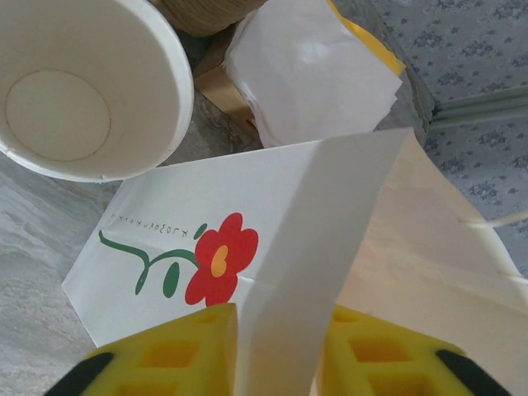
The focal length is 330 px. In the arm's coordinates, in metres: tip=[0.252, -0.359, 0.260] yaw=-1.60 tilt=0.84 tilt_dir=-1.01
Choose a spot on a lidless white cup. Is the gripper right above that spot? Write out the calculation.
Lidless white cup: pixel (74, 82)
Going straight down, the gripper lands at: (272, 320)
Error right in the image ≈ -0.012 m
Error up in the image ≈ 0.113 m
Image right, in the arm's axes = (cos(yaw), sin(yaw)) = (cos(-1.60), sin(-1.60)) = (-0.029, -1.000)
Image up, in the arm's axes = (-sin(yaw), cos(yaw)) = (1.000, -0.029)
Move = error right · image right + error up · image up = -0.012 · (-0.029, -1.000) + 0.113 · (1.000, -0.029) = (0.113, 0.009) m
New position = tip + move = (0.252, -0.359) + (0.113, 0.009) = (0.365, -0.350) m
Distance to move = √(0.113² + 0.009²) = 0.113 m
Lined up (within 0.02 m)? 0.113 ≥ 0.02, so no
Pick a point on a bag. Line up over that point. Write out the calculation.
Bag: pixel (190, 206)
Going straight down, the gripper lands at: (272, 320)
Error right in the image ≈ 0.019 m (measured parallel to the ground, though from here the point appears left of the landing spot)
Error up in the image ≈ 0.030 m
Image right, in the arm's axes = (cos(yaw), sin(yaw)) = (cos(-1.60), sin(-1.60)) = (-0.029, -1.000)
Image up, in the arm's axes = (-sin(yaw), cos(yaw)) = (1.000, -0.029)
Move = error right · image right + error up · image up = 0.019 · (-0.029, -1.000) + 0.030 · (1.000, -0.029) = (0.029, -0.020) m
New position = tip + move = (0.252, -0.359) + (0.029, -0.020) = (0.281, -0.379) m
Distance to move = √(0.029² + (-0.020)²) = 0.035 m
Lined up to begin with (within 0.02 m)? 0.035 ≥ 0.02, so no
